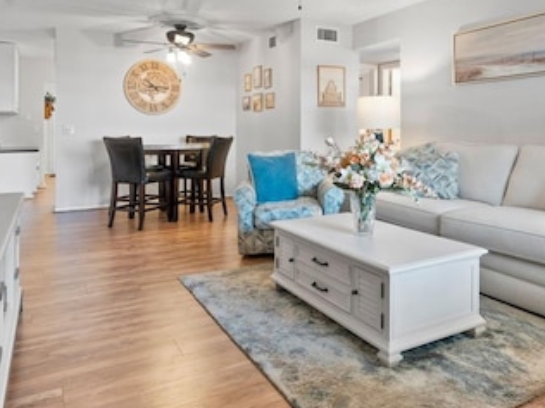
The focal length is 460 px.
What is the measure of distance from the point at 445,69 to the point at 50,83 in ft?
25.0

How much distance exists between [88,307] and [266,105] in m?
4.13

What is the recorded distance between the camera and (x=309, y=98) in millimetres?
5584

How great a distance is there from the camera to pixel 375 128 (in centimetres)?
487

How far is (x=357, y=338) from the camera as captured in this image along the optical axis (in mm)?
2393

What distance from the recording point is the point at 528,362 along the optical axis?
2.11 meters

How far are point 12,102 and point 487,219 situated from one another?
6858 millimetres

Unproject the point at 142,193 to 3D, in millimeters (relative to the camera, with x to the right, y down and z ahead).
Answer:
(-1363, -136, 5071)

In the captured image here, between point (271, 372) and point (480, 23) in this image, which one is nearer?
point (271, 372)

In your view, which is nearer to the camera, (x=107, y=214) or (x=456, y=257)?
(x=456, y=257)

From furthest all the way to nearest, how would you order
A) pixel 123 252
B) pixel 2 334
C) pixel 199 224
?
pixel 199 224
pixel 123 252
pixel 2 334

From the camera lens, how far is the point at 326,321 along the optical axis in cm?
261

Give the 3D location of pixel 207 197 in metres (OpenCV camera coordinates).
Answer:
(-0.74, -0.11, 5.57)

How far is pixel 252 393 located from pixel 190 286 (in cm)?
134

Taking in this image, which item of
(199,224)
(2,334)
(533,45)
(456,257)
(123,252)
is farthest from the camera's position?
(199,224)

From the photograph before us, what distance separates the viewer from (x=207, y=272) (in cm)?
353

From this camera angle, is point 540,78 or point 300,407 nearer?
point 300,407

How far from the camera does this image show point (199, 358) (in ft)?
7.53

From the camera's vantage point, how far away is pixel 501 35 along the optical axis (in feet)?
12.2

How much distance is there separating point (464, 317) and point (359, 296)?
1.81 ft

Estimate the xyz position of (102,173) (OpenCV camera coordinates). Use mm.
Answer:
(-2329, -466, 6628)

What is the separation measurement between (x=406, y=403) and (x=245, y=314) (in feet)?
3.69

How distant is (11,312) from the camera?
2191 mm
